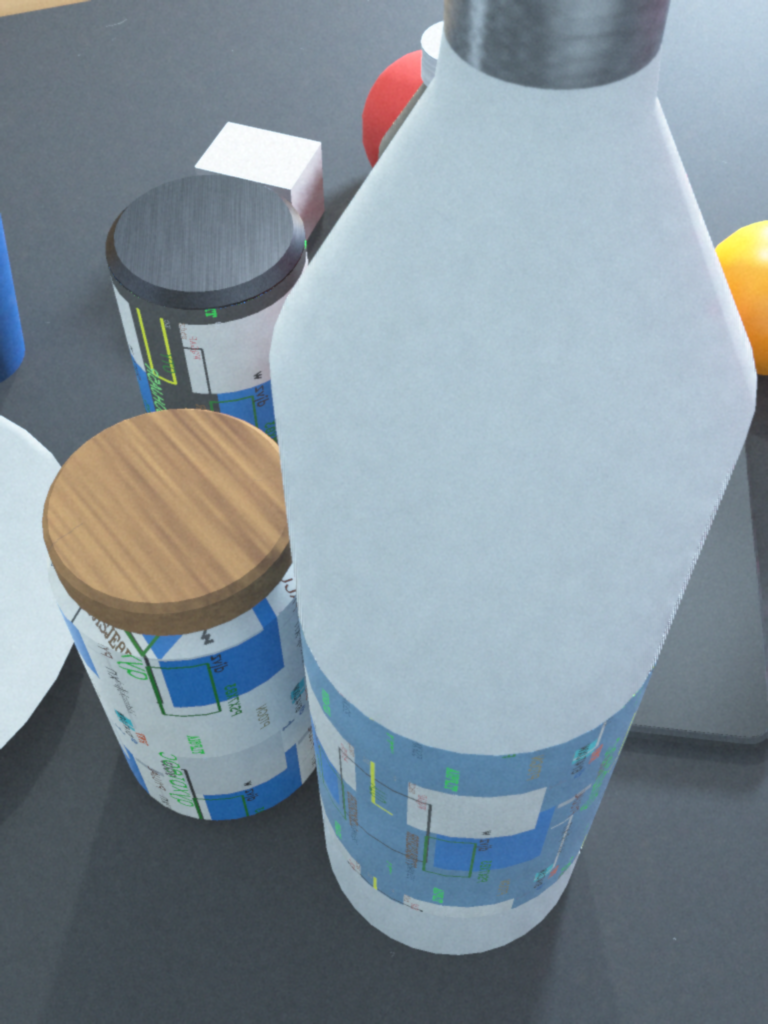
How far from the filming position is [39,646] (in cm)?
41.2

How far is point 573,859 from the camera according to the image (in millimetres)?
338

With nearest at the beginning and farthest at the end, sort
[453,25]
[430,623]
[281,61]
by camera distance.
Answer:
[453,25], [430,623], [281,61]

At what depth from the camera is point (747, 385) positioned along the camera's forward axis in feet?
0.628

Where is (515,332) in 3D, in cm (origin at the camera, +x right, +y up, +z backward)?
(1.9, 2.6, -16.2)

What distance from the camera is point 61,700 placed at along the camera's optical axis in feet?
1.373

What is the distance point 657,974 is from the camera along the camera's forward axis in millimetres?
360

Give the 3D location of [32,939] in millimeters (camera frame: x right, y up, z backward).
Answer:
(-116, -141, -367)

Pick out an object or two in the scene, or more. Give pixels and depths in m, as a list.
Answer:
- can [206, 292]: 0.392 m
- bottle [501, 461]: 0.171 m

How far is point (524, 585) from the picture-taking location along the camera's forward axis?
0.608 ft

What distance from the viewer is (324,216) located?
1.923ft

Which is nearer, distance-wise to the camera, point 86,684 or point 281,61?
point 86,684

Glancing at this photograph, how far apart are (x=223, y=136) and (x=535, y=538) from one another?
1.446ft

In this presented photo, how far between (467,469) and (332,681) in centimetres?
9.2

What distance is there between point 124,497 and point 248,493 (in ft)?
0.109

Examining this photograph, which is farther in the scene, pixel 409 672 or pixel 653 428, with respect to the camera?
pixel 409 672

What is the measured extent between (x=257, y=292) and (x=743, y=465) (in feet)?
0.726

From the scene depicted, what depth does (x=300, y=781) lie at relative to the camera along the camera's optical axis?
389 mm
